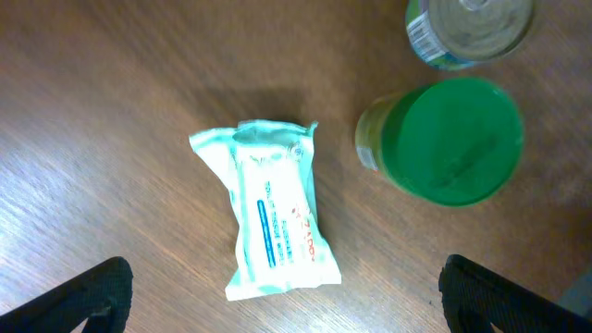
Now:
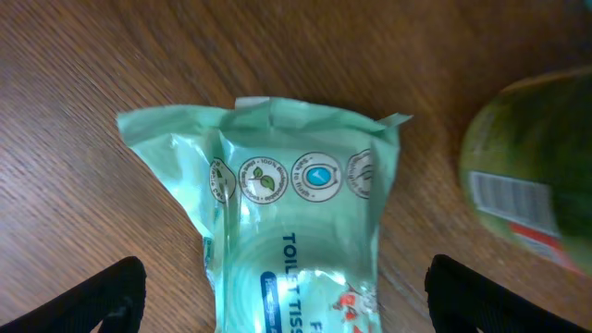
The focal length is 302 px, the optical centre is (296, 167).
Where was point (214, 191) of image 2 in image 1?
[232, 167]
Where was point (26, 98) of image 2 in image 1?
[135, 132]
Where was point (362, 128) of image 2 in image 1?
[296, 131]
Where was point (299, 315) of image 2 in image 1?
[275, 218]
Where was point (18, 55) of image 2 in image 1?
[130, 112]
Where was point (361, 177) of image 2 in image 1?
[295, 154]
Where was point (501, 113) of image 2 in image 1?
[364, 117]
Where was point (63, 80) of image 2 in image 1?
[152, 121]
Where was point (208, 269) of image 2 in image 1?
[232, 204]
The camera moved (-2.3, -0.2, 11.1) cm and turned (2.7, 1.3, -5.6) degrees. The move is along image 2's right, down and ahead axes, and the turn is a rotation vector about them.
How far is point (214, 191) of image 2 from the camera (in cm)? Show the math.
In image 1: (232, 167)
Lens distortion: small
Corrected for the turn = (232, 167) rotated by (-2.7, -1.3, 5.6) degrees = (224, 175)
Shift in y = 175 − 191 = -16 px
Pixels from centre = 175 − 167 = 8 px
Depth = (focal length × move down − pixels from centre × move ahead) ÷ shift = (302 × (-0.2) − 8 × 11.1) ÷ (-16) = (-60.4 − 88.8) ÷ (-16) = -149.2 ÷ (-16) = 9.3 cm
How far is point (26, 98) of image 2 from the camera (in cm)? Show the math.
In image 1: (135, 132)
Lens distortion: small
Corrected for the turn = (135, 132) rotated by (-2.7, -1.3, 5.6) degrees = (131, 130)
Shift in x = 131 − 26 = 105 px
Pixels from centre = 131 − 296 = -165 px
Depth = (focal length × move right − pixels from centre × move ahead) ÷ shift = (302 × (-2.3) − (-165) × 11.1) ÷ 105 = (-694.6 − (-1831.5)) ÷ 105 = 1136.9 ÷ 105 = 10.8 cm
